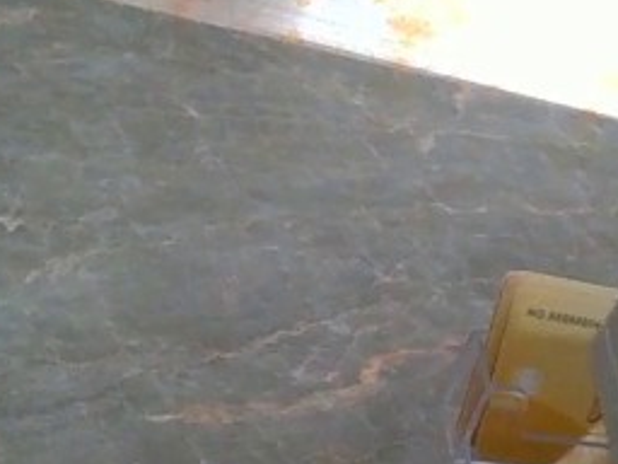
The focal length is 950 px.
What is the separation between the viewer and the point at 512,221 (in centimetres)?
52.4

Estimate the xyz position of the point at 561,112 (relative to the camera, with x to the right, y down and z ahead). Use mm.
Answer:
(171, -80, 646)

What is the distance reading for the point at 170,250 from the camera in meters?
0.43

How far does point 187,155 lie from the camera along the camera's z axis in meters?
0.48

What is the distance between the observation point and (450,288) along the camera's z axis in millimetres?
460

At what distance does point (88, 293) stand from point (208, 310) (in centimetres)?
4.9

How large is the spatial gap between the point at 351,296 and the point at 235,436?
0.11 meters

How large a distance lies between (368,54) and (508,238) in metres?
0.18

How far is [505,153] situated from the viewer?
0.58 m

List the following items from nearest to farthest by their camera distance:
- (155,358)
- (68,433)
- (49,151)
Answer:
(68,433), (155,358), (49,151)

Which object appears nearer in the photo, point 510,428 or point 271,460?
point 510,428

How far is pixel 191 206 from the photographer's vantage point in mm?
454

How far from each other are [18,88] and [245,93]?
0.12 meters

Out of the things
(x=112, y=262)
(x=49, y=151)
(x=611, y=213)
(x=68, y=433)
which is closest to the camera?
(x=68, y=433)

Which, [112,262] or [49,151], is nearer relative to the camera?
[112,262]

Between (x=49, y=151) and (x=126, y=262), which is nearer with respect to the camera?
(x=126, y=262)

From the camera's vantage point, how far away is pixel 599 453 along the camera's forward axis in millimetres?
290

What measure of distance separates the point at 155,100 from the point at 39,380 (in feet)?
0.68

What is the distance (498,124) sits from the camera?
607 mm

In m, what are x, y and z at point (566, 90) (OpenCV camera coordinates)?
(0.177, -0.096, 0.658)

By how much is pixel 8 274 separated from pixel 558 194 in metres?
0.32

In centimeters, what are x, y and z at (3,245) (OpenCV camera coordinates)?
(-12.4, 0.6, 39.9)

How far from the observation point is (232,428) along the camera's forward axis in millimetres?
354
